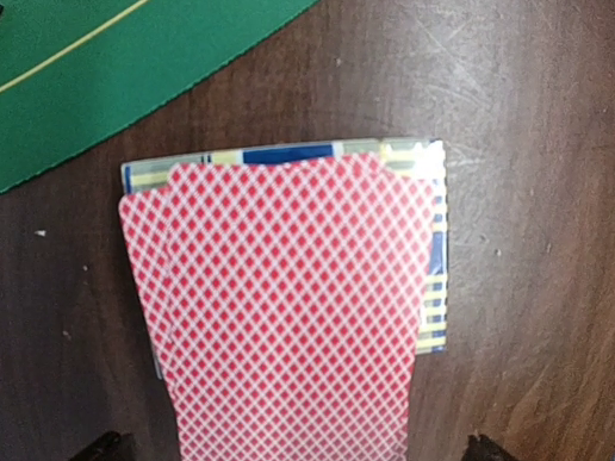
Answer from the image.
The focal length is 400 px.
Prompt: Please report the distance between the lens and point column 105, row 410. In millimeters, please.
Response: I'd estimate 133 millimeters.

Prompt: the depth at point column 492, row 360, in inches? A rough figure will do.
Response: Roughly 6 inches from the viewpoint.

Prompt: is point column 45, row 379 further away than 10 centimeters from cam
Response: Yes.

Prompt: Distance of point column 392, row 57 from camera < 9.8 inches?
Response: Yes.

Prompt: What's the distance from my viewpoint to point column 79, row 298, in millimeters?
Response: Point column 79, row 298 sits about 126 millimeters away.

